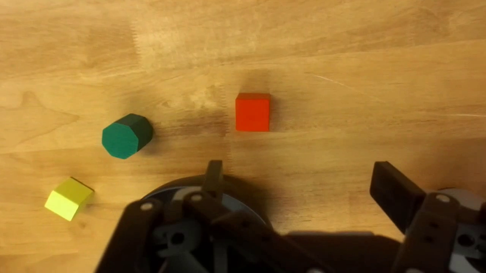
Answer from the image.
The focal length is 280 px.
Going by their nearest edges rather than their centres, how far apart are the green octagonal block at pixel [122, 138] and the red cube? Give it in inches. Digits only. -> 3.8
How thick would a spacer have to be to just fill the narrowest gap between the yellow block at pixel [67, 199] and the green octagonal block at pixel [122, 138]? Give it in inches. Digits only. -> 3.4
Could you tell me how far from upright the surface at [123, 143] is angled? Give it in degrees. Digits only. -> 88
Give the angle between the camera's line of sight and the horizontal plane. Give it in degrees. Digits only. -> 70
